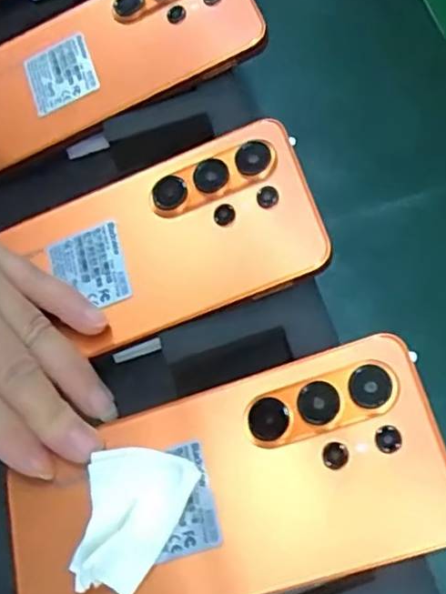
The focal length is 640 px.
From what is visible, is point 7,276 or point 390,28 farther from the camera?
point 390,28

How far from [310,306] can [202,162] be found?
81 mm

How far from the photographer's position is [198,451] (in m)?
0.246

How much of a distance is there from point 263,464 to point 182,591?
5.4 cm

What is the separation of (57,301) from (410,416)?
0.489ft

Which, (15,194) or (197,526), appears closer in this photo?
(197,526)

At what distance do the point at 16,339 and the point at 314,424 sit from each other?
121mm

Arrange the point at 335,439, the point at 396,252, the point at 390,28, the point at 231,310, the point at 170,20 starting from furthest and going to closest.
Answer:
the point at 390,28, the point at 396,252, the point at 170,20, the point at 231,310, the point at 335,439

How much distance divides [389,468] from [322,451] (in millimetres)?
24

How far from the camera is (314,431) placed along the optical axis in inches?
9.23

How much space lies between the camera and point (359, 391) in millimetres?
233

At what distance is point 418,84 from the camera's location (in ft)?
1.417

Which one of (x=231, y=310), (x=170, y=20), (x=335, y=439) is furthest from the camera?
(x=170, y=20)

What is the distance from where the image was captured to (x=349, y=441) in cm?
22.9

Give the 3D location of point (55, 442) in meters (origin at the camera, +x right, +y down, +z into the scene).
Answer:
(-0.065, 0.057, 0.253)

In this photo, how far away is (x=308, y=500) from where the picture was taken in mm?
229

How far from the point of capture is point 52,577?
0.250 metres

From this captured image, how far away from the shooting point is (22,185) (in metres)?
0.331

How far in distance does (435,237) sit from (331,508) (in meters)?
0.195

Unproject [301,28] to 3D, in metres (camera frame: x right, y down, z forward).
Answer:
(0.058, -0.197, 0.467)

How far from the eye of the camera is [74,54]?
33.5cm

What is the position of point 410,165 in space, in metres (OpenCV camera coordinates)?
(0.118, -0.083, 0.394)

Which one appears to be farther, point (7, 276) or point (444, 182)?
point (444, 182)
